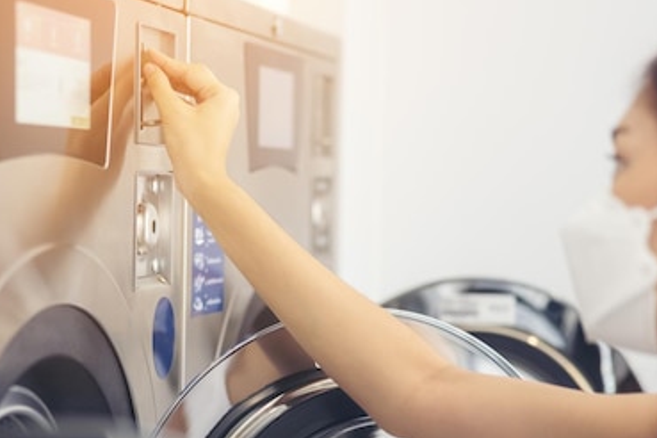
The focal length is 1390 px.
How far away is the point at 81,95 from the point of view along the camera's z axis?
58.0 inches

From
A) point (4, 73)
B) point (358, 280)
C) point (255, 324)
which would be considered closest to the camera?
point (4, 73)

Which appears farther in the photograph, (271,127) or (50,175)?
(271,127)

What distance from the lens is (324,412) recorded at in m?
1.81

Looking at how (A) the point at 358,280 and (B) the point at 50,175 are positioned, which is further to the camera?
(A) the point at 358,280

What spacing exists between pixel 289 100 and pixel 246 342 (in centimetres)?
57

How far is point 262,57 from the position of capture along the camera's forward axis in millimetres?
2053

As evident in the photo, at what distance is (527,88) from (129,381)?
2.13m

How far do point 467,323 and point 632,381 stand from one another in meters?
0.34

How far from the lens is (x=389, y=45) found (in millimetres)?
3646

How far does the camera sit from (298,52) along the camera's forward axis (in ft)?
7.33

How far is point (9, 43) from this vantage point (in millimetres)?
1320

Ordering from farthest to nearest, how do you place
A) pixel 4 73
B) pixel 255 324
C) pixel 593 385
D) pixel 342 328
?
pixel 593 385 → pixel 255 324 → pixel 342 328 → pixel 4 73

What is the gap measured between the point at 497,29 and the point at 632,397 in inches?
80.4

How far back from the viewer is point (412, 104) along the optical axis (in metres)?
3.63

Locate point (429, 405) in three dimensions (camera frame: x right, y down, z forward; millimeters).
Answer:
(121, 221, 1656)

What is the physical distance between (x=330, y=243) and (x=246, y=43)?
1.88 ft

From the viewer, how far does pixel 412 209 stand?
3627mm

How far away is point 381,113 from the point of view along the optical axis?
364cm

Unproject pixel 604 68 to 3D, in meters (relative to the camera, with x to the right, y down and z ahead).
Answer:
(0.68, -0.37, 3.51)

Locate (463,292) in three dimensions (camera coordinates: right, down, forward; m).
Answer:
(0.28, 0.15, 2.90)

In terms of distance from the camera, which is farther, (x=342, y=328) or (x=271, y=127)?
(x=271, y=127)

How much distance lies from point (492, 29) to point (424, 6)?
19 cm
